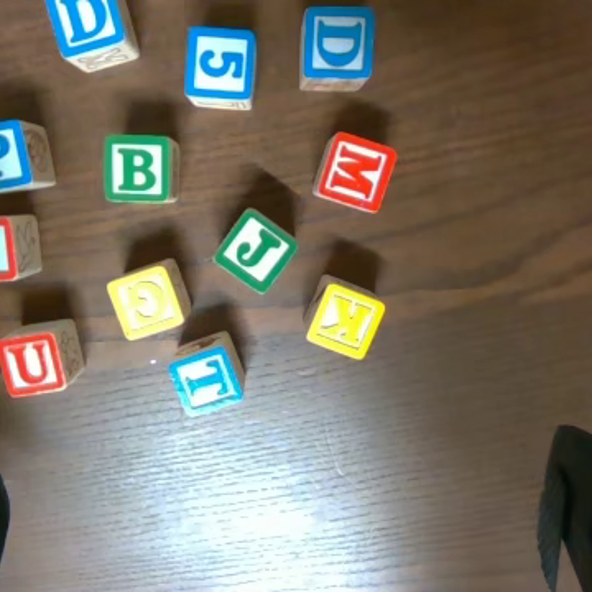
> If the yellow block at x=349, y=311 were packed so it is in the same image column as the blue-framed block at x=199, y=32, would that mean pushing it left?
Yes.
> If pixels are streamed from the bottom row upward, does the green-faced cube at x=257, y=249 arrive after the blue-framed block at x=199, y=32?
No.
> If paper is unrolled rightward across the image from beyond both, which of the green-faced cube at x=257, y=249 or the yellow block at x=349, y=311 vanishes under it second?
The yellow block.
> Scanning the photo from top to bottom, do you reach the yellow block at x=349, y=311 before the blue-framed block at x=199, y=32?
No.
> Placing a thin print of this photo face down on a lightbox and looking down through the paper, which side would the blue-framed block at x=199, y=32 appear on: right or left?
Right.
